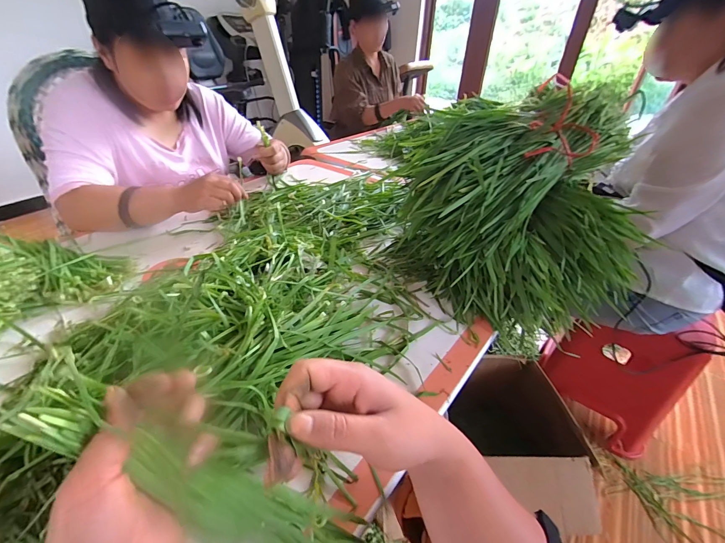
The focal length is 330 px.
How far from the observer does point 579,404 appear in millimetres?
1150

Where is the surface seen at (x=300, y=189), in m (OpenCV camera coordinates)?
(-0.161, -0.216, 0.863)

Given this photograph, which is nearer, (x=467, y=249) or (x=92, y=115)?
(x=467, y=249)

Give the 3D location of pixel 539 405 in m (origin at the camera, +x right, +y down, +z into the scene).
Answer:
(0.475, 0.360, 0.886)

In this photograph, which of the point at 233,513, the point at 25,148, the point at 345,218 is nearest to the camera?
the point at 233,513

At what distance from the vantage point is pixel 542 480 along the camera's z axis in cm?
77.4

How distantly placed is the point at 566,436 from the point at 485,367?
24.9cm

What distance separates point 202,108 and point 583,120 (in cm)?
92.1

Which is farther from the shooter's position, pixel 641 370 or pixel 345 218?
pixel 641 370

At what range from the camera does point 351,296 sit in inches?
20.48

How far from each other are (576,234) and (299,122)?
199.6 cm

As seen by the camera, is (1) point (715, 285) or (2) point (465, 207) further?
(1) point (715, 285)

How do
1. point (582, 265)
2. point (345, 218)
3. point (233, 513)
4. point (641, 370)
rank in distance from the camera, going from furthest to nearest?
point (641, 370) → point (345, 218) → point (582, 265) → point (233, 513)

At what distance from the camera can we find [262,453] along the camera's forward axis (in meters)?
0.210

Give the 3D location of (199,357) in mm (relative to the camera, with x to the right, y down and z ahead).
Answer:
(-178, 94, 361)

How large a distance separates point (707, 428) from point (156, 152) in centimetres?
199.7

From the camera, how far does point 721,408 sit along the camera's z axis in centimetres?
125.2

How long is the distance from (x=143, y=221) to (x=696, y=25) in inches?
42.91

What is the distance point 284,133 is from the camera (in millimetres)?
2073

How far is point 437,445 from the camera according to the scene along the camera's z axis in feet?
0.737

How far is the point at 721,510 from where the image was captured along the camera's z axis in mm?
975

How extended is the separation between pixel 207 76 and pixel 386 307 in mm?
2526

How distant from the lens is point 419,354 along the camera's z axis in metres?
0.450
